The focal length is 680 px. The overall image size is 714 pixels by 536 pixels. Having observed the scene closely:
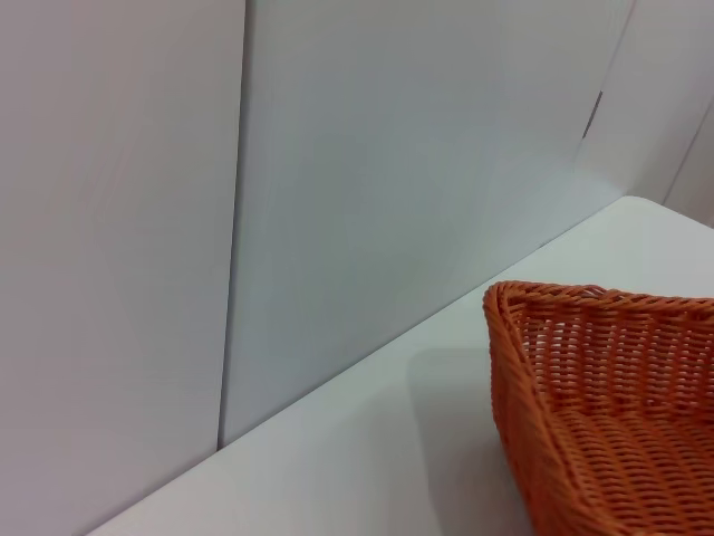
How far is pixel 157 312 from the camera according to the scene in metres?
0.34

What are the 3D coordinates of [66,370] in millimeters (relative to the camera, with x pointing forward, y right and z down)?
(318, -131, 46)

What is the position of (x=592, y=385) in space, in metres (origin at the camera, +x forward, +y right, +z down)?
(0.582, 0.207, 0.098)

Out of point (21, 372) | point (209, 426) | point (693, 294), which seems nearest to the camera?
point (21, 372)

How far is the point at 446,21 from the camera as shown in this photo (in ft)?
1.35

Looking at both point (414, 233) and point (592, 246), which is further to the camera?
point (592, 246)

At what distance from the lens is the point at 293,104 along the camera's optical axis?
1.121 ft

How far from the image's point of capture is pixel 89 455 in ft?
1.19

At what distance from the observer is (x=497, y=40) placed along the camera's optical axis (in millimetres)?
470

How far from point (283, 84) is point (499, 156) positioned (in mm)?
296

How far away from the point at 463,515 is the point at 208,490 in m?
0.18

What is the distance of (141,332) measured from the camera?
1.127 ft

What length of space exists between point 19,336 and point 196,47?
14.1 cm

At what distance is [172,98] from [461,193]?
0.32 metres

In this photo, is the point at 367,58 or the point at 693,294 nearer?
the point at 367,58

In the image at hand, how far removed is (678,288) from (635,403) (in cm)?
28.0

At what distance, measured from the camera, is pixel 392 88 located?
1.317 ft

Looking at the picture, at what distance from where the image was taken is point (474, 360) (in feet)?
2.00

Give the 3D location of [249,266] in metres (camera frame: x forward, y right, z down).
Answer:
(0.384, -0.057, -0.003)

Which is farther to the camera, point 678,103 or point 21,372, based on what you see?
point 678,103

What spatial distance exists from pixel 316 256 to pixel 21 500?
210mm

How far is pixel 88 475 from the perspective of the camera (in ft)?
1.22

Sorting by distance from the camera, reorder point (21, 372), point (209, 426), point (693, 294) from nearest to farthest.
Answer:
point (21, 372), point (209, 426), point (693, 294)
